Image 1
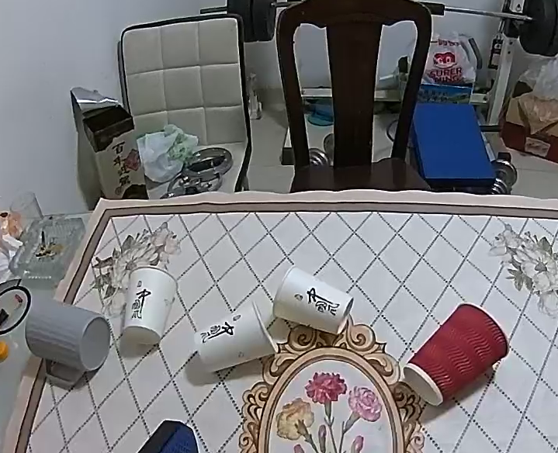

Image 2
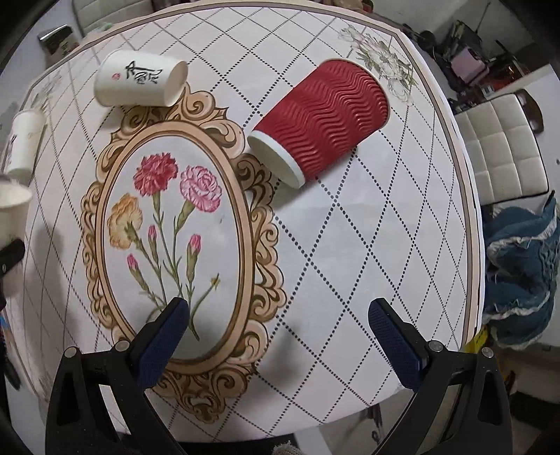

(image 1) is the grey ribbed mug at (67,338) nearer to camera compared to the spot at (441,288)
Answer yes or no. Yes
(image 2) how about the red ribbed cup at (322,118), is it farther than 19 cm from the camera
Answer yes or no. No
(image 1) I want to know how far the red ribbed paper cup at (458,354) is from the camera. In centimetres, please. 50.2 cm
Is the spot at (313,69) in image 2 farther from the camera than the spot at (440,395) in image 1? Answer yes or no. No
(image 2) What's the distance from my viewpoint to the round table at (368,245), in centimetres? 21.5 cm
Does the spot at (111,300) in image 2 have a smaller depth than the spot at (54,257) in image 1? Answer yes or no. Yes
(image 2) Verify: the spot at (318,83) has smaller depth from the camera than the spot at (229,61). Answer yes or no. Yes
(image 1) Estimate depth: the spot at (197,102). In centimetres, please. 152.6 cm
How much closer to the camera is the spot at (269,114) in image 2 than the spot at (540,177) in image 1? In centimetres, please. 186.2 cm
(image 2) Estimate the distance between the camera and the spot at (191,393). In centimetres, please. 17.7 cm
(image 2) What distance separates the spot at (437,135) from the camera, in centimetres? 24.9 cm
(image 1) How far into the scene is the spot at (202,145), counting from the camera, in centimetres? 159.0 cm
